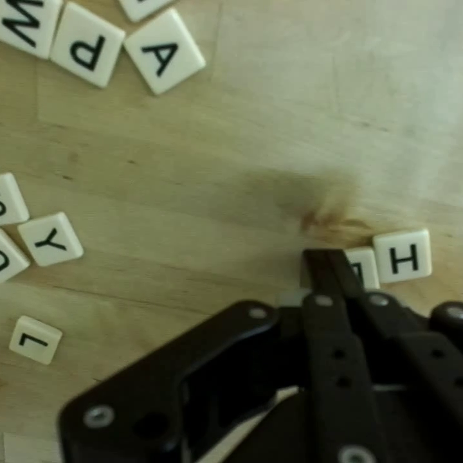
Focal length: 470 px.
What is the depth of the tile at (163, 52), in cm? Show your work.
True size: about 1.9 cm
Opposite edges: (137, 69), (191, 35)
Apparent size = sqrt((191 - 137)^2 + (69 - 35)^2) = 64 px
Distance = focal length * true size / apparent size = 470 * 1.9 / 64 = 14.0 cm
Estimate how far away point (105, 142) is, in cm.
16.1
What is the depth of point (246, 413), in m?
0.118
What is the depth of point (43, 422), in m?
0.229
